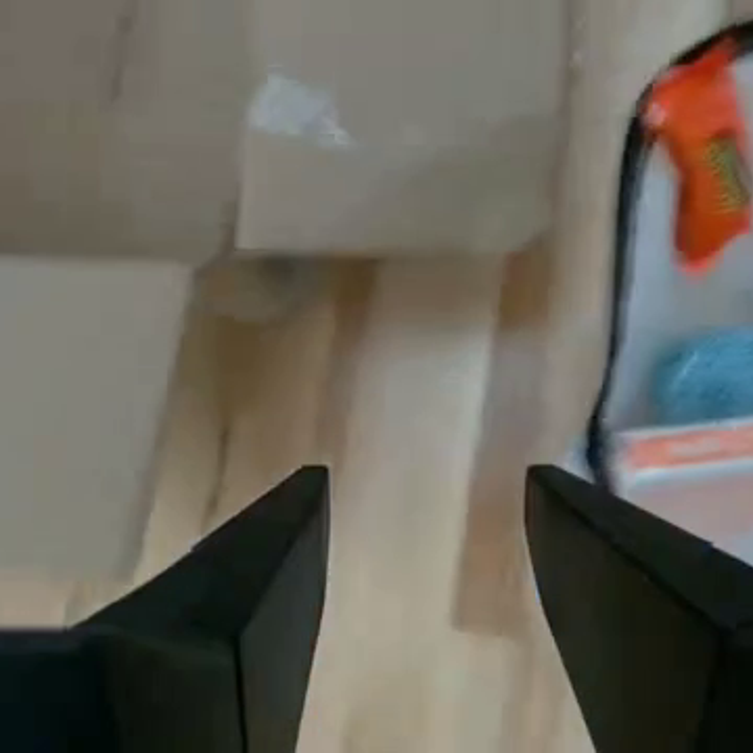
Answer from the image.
Would panning the wrist camera slightly left bring the orange packet seen at (x=691, y=118) nearer the image centre?

no

Seen from the wrist camera, if the arm fetches the orange packet seen at (x=691, y=118) and brings it back to the gripper's starting point, is the trip back a move to the left?

yes

